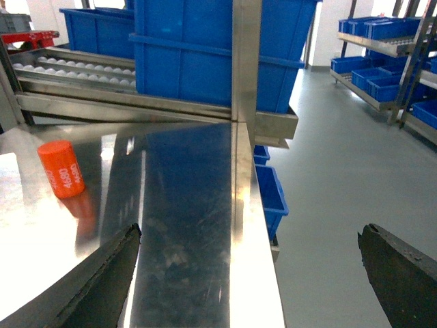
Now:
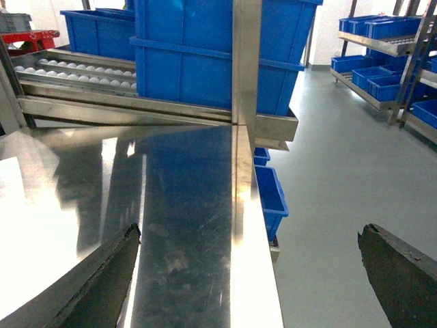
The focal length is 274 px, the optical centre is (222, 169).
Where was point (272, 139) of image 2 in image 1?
[271, 137]
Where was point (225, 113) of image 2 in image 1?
[225, 110]
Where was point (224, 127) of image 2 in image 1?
[224, 124]
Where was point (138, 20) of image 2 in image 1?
[138, 16]
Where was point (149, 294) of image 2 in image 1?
[147, 289]
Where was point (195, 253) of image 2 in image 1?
[194, 248]
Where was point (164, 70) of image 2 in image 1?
[163, 67]
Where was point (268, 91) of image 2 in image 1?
[267, 89]
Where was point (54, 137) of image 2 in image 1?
[52, 133]
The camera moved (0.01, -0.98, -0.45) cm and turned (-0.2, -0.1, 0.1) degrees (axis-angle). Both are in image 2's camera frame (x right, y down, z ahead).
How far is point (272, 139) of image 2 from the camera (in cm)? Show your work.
In image 1: (271, 137)
Lens distortion: small
Without the rotation = (271, 137) rotated by (0.2, 0.1, -0.1) degrees = (271, 136)
Shift in y = 136 - 139 = -3 px, too small to triangulate
Depth by eye ≈ 82.2 cm
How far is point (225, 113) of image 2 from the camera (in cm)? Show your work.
In image 1: (225, 110)
Lens distortion: small
Without the rotation = (225, 110) rotated by (0.2, 0.1, -0.1) degrees = (225, 109)
Shift in y = 109 - 113 = -4 px, too small to triangulate
Depth by eye ≈ 77.4 cm
